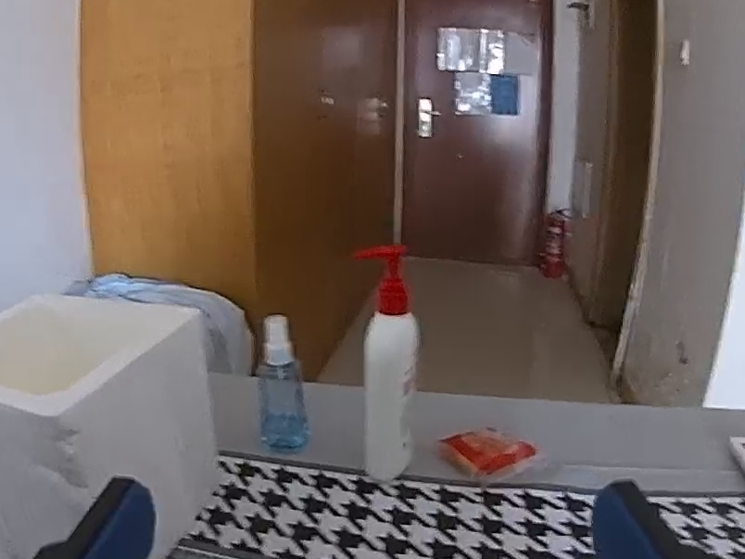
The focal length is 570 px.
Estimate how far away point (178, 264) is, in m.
1.582
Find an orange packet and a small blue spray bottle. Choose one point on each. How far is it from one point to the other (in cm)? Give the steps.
Orange packet: pixel (486, 449), depth: about 48.1 cm
Small blue spray bottle: pixel (282, 385), depth: about 49.7 cm
Gap in the image plane: about 18.7 cm
Depth gap = 49.7 - 48.1 = 1.6 cm
Distance = sqrt(gap in the image plane^2 + depth gap^2) = sqrt(18.7^2 + 1.6^2) = 18.8 cm
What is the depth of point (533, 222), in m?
3.742
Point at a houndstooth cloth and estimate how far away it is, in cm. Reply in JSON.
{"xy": [417, 528], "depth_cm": 41.7}
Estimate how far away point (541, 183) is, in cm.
364.1
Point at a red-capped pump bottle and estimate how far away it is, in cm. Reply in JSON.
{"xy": [390, 380], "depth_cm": 44.1}
